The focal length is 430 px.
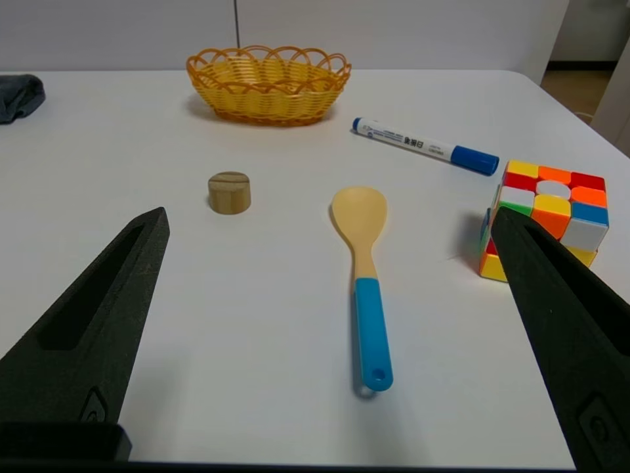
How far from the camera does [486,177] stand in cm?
37.1

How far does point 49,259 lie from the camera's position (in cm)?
28.4

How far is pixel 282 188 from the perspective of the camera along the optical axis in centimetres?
35.1

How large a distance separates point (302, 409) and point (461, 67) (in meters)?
0.58

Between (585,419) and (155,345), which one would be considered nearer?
(585,419)

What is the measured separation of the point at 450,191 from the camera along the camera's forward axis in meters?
0.35

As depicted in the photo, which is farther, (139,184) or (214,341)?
(139,184)

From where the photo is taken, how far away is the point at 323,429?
201 mm

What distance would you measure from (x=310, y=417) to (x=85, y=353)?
157 mm

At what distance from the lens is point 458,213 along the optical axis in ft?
1.08

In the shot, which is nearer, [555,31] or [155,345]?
[155,345]

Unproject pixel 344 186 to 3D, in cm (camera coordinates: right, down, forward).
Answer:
(2.4, -4.2, 35.6)

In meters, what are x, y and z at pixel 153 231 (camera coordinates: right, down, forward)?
(-0.039, -0.001, 0.101)

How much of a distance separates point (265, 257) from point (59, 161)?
0.787 ft

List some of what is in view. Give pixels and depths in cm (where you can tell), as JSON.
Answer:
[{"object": "blue-capped marker", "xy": [423, 145], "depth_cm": 40.2}, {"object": "colourful puzzle cube", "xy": [548, 216]}, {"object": "blue handle", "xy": [372, 328], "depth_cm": 22.4}, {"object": "small tan wooden block", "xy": [229, 192], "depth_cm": 31.6}, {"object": "yellow wicker basket", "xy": [269, 84], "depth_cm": 48.0}]

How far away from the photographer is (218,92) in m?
0.45

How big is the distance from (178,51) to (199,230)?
417 millimetres

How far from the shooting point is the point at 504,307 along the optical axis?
26.2 cm
